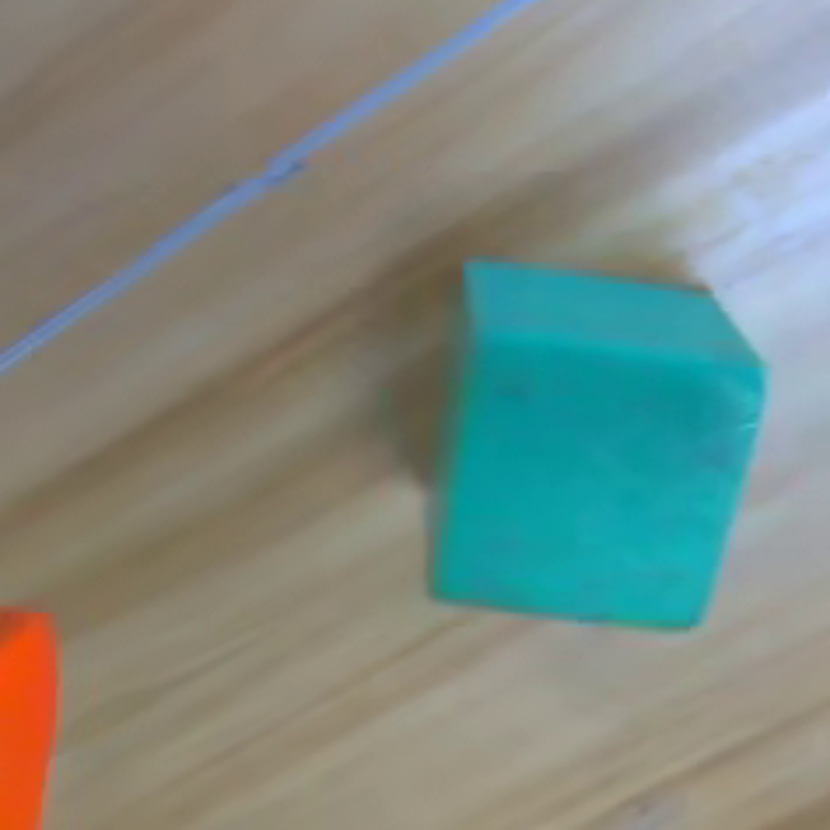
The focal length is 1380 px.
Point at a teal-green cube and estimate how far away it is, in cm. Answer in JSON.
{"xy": [607, 397], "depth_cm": 18.4}
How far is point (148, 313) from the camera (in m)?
0.22
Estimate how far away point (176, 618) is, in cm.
24.8
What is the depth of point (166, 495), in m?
0.24
